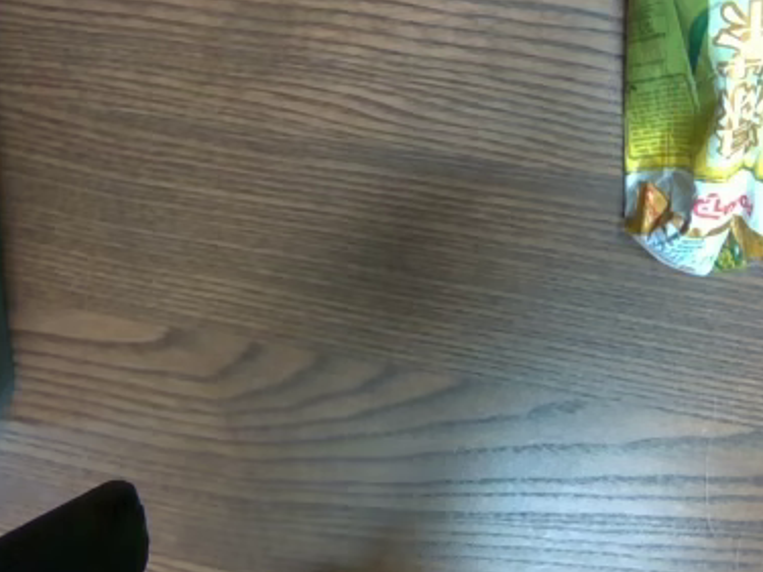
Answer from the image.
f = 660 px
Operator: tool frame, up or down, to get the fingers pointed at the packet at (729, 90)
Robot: Up.
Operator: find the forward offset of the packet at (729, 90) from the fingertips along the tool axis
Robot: Around 13.0 centimetres.
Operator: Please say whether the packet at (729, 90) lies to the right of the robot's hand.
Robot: Yes.
